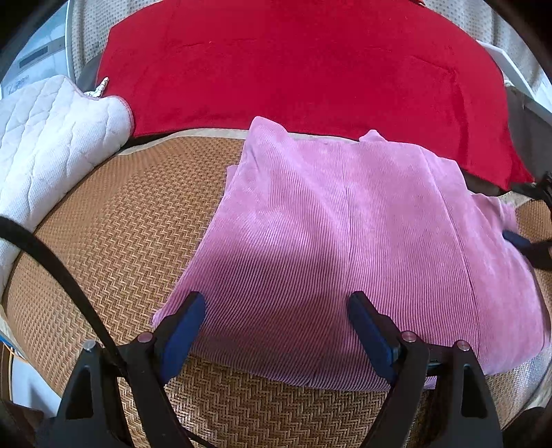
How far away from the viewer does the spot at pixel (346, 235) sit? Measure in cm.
14 centimeters
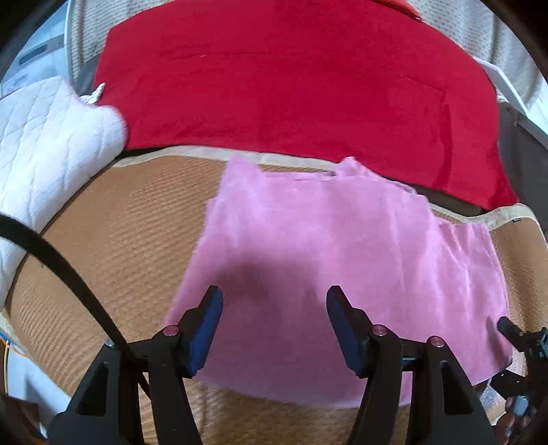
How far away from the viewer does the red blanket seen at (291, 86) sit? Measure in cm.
33 centimeters
